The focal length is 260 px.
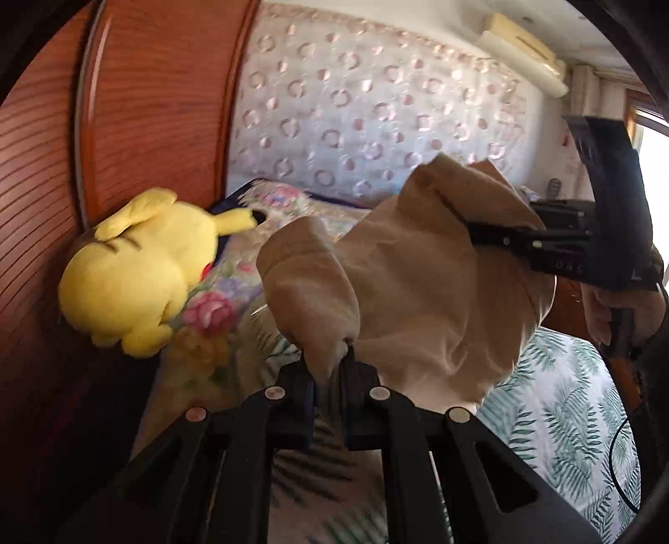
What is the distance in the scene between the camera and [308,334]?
0.101 metres

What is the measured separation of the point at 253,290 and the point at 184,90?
63.4 centimetres

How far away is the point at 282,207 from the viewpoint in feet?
3.581

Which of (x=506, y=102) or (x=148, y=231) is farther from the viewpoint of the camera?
(x=506, y=102)

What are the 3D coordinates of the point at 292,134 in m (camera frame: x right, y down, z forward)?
(-0.259, -1.079, 1.663)

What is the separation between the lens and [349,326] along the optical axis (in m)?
0.107

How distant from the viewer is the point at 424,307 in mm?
150

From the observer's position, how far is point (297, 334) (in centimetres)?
10.4

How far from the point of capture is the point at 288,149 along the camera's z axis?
5.683ft

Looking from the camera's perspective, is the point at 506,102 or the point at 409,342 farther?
the point at 506,102

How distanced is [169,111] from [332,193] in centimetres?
150.6

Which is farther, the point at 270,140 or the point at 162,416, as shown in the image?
the point at 270,140

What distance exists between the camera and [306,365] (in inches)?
3.77

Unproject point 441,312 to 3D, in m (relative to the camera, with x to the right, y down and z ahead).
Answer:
(0.070, 0.019, 0.149)

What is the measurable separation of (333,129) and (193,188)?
1.246 m

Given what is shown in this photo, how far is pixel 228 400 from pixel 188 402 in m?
0.071

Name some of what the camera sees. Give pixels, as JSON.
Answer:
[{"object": "bed", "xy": [565, 402]}]

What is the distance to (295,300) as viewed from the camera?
0.107 meters
